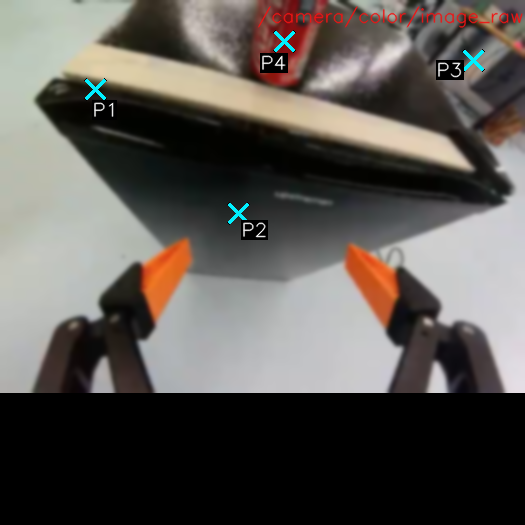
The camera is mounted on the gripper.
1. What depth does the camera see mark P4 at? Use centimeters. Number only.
17.0
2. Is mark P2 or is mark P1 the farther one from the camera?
mark P2
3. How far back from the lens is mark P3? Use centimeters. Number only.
217.4
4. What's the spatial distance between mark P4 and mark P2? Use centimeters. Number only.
20.0
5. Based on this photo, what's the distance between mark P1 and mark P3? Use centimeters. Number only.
360.9
